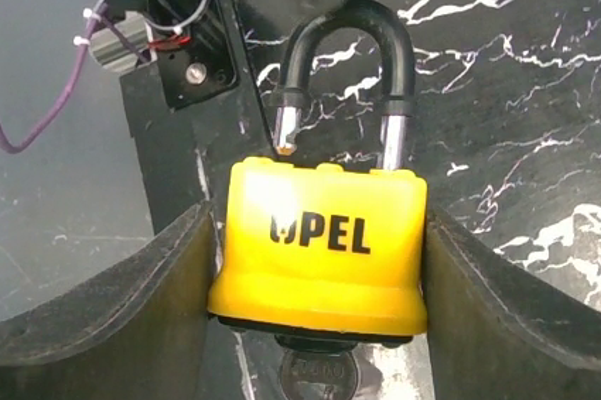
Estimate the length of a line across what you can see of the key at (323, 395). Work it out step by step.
Actual size ≈ 1.6 cm
Edge pixels: (284, 394), (354, 396)
Apparent size = √((354 − 284)² + (396 − 394)²) = 70 px
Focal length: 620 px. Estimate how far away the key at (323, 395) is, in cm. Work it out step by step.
Distance from the camera = focal length × actual size ÷ apparent size = 620 × 1.6 ÷ 70 = 14.2 cm
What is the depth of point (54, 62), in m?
0.60
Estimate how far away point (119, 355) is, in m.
0.08
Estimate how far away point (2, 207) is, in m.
0.57
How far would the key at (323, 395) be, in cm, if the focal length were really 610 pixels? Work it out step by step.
Distance from the camera = focal length × actual size ÷ apparent size = 610 × 1.6 ÷ 70 = 13.9 cm
